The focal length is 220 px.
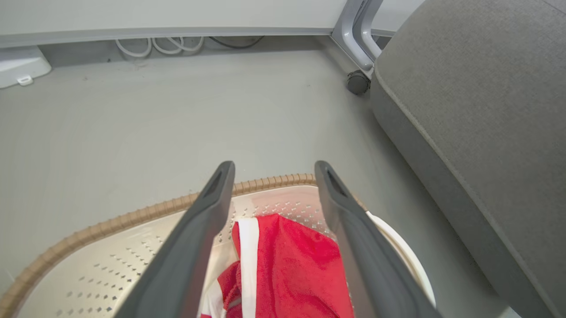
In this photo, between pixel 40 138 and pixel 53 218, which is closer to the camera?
pixel 53 218

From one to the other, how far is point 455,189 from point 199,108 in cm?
47.3

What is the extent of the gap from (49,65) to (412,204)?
74.8 centimetres

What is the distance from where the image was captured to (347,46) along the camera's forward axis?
1.887ft

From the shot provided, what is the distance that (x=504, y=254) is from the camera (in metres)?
0.29

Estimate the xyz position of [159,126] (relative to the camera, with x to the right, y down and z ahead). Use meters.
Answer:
(-0.215, -0.045, 0.381)

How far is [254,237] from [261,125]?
25.2cm

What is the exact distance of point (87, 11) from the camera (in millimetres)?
328

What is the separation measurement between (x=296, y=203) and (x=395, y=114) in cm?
29.6

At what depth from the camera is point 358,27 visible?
61.2 cm

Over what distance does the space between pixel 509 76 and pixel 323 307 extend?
35.1 centimetres

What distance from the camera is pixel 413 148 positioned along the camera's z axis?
1.326 feet

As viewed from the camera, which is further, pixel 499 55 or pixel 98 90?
pixel 98 90

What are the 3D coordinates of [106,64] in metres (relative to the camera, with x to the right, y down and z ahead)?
(-0.351, -0.175, 0.423)

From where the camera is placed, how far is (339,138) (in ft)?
1.58

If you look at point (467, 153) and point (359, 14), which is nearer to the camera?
point (467, 153)

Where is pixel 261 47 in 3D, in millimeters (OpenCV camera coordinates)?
(-54, -288, 592)

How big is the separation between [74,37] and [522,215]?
72.6 cm

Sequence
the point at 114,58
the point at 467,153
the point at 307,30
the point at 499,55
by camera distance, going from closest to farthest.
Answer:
the point at 499,55
the point at 467,153
the point at 114,58
the point at 307,30

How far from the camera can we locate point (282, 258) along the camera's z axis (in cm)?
23.4

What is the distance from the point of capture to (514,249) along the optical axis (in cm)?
27.8

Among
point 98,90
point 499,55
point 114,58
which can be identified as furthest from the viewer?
point 114,58

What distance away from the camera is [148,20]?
381 millimetres
